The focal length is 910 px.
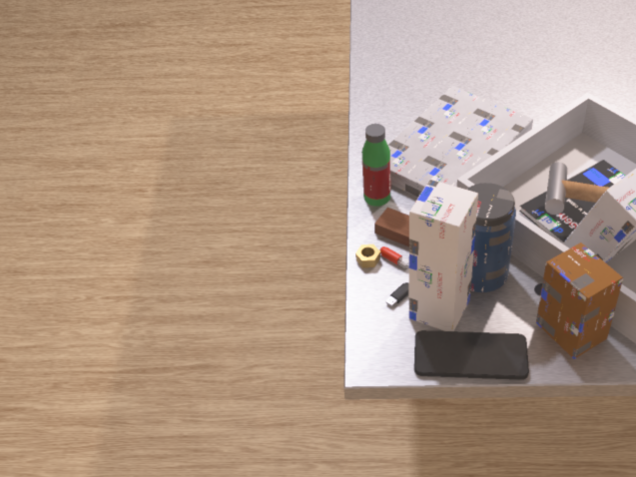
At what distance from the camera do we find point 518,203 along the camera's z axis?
55.90 inches

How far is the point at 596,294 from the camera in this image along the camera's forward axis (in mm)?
1128

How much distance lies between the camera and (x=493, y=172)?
1402 millimetres

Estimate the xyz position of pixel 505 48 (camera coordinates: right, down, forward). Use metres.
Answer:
(0.352, -0.356, 1.708)

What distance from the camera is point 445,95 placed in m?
1.573

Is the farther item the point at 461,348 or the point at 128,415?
the point at 128,415

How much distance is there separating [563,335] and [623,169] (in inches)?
15.00

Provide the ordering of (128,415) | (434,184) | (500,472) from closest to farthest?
(434,184) → (500,472) → (128,415)

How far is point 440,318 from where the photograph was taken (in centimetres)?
124.6

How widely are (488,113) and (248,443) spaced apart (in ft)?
2.871

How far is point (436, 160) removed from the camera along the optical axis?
1.460 m

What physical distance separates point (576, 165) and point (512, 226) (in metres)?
0.309

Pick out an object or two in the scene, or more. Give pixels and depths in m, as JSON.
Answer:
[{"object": "hammer", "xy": [594, 193], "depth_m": 1.314}, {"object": "nut", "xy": [367, 260], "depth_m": 1.341}, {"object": "jar", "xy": [492, 237], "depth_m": 1.214}]

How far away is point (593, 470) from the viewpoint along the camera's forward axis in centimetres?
183.1

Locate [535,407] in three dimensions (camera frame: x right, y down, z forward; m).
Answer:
(0.466, 0.362, 1.942)

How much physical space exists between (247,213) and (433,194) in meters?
1.312

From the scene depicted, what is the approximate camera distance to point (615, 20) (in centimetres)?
174.7
